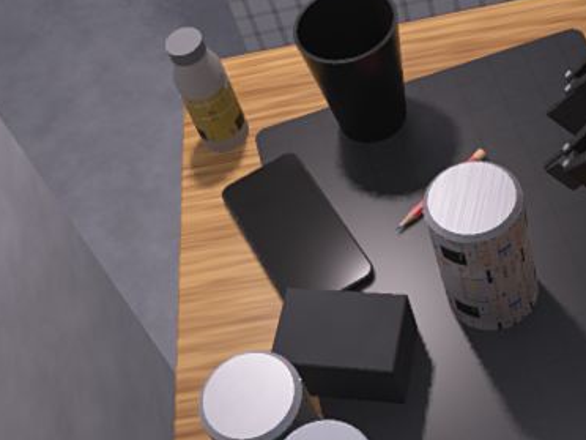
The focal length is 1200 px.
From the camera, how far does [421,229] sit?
0.93m

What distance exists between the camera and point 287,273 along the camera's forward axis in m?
0.93

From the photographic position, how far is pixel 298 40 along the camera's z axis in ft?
3.02

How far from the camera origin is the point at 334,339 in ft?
2.73

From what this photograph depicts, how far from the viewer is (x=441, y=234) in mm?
776

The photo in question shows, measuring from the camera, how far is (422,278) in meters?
0.90

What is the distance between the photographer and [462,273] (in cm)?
80.2

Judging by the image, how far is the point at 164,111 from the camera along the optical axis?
199.4 cm
